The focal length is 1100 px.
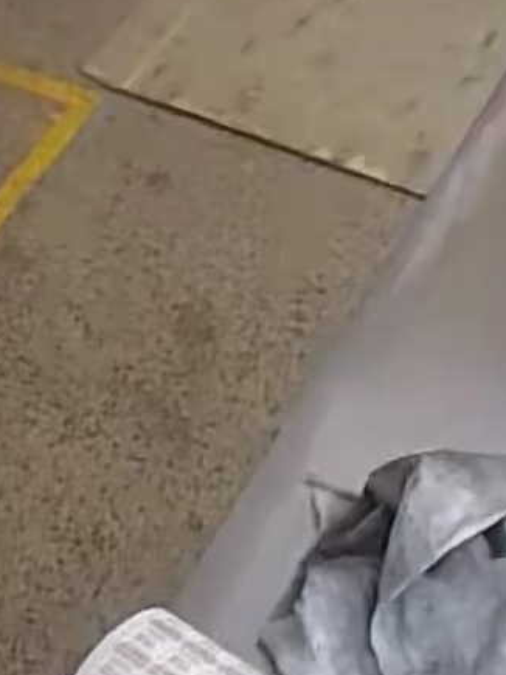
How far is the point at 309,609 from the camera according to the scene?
1.808ft

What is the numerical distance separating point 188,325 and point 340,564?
1.14 metres

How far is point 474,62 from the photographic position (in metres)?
1.97

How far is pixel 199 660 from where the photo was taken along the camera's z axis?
509 mm

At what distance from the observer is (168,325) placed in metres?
1.69

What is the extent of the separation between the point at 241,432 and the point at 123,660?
41.10 inches

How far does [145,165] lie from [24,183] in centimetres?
20.5

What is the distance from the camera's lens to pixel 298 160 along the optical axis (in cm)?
190.3

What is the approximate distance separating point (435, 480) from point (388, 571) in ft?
0.18

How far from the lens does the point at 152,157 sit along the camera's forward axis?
1.91 metres

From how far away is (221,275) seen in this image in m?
1.75

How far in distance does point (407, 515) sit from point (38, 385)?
1135mm

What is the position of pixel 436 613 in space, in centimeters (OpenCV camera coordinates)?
(9.3, 13.9, 54.2)

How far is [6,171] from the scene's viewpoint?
6.092 feet

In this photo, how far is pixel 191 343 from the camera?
1.66 meters

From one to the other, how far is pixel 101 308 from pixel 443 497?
120.3cm

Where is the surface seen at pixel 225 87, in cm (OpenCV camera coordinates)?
(-4.7, -43.8, 199.9)

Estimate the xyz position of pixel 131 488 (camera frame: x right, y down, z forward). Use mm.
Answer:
(-169, 210, 1524)
